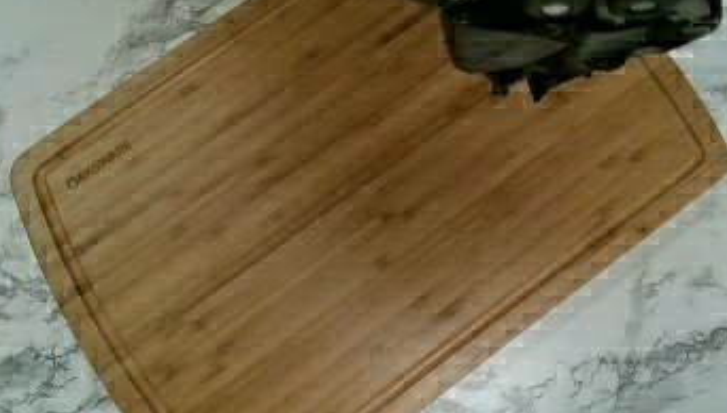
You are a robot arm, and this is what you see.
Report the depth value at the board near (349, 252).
42.7 centimeters.
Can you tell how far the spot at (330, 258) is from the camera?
42.7 centimeters.
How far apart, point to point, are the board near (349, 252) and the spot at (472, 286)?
8.2 centimeters.
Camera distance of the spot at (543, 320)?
42.0 centimeters.
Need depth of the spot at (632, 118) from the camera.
42.5 centimeters.
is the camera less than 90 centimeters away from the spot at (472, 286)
Yes.
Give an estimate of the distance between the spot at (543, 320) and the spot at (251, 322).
18.8 centimeters.
